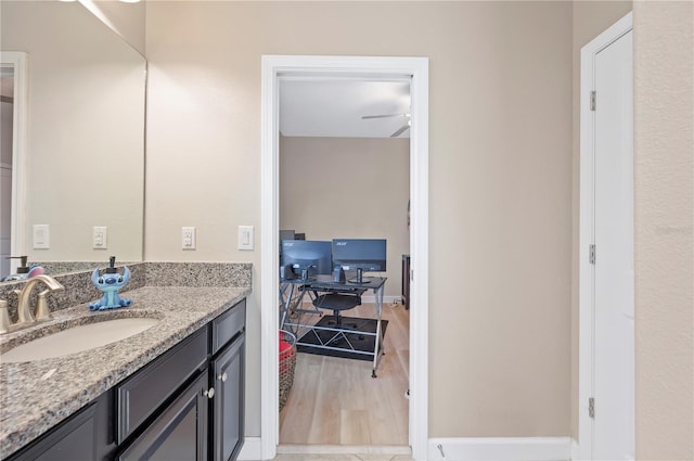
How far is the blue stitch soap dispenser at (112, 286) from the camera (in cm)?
131.5
